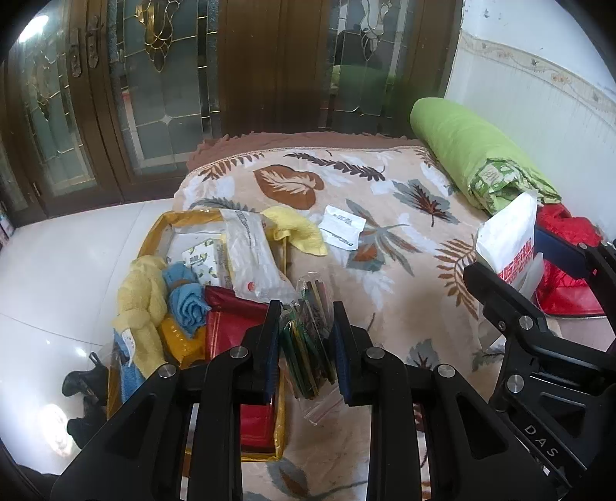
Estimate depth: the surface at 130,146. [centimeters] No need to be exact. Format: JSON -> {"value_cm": 81}
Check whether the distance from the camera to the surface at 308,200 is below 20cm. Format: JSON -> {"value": false}
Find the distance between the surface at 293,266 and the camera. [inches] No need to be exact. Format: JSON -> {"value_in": 12}
